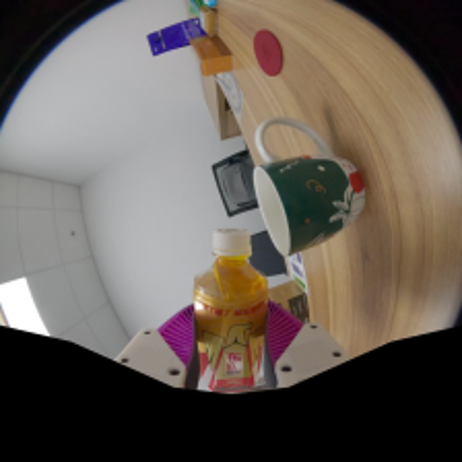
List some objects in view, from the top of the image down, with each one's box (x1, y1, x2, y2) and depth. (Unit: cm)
cardboard box: [202, 76, 241, 140], 100.4 cm
green ceramic mug: [254, 118, 365, 256], 12.6 cm
cardboard box: [268, 280, 309, 324], 44.7 cm

